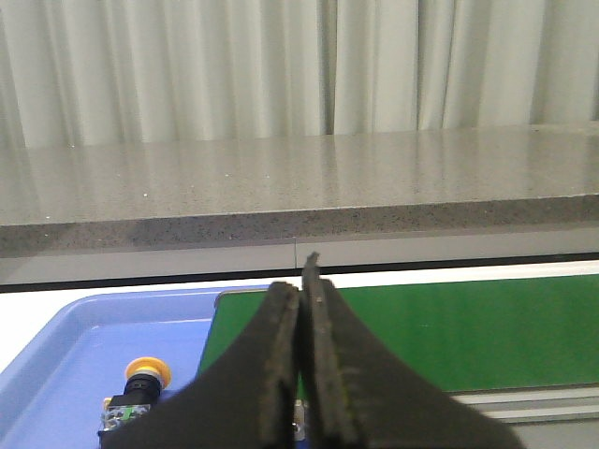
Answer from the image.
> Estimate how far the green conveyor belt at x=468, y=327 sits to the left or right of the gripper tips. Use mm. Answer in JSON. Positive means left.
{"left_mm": -140}
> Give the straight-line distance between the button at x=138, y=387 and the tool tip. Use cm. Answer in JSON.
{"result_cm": 31.7}
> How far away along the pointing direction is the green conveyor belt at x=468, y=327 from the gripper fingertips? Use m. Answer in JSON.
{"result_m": 0.218}
